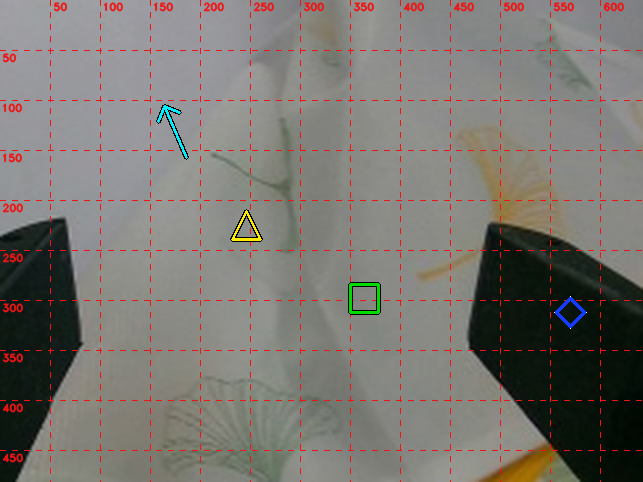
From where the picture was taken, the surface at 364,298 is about 200 millimetres away.
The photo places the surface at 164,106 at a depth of 265 millimetres.
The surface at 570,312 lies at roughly 89 millimetres from the camera.
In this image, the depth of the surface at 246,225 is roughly 219 millimetres.
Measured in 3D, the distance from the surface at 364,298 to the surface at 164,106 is 138 millimetres.
